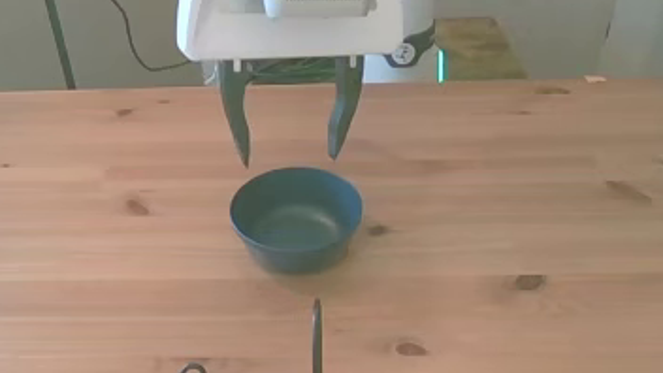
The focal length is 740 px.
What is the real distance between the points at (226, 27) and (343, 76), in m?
0.119
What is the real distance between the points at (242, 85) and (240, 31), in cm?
4.9
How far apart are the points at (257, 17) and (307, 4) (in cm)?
4.6
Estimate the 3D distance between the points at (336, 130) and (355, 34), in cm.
9.0
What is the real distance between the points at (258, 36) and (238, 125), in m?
0.080
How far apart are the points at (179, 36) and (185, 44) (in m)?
0.010
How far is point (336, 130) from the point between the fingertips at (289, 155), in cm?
4.9
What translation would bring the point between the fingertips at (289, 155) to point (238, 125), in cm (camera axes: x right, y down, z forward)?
-4.4, -2.7, -3.6
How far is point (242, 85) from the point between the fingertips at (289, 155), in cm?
8.6
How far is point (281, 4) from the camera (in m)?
0.617
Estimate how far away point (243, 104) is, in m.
0.637
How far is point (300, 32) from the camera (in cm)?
62.7
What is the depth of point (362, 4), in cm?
64.0
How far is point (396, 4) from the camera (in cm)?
64.7
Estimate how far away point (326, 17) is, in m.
0.630
